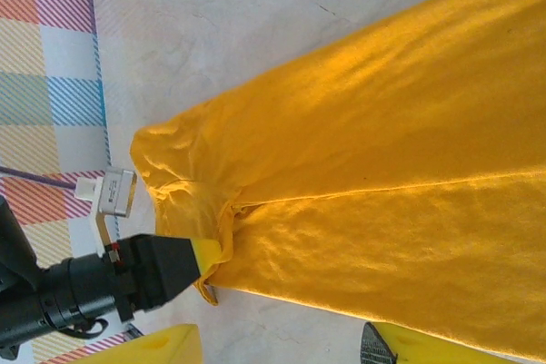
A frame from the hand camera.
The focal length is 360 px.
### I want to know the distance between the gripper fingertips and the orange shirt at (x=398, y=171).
7.0 inches

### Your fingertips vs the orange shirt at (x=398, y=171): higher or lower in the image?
lower

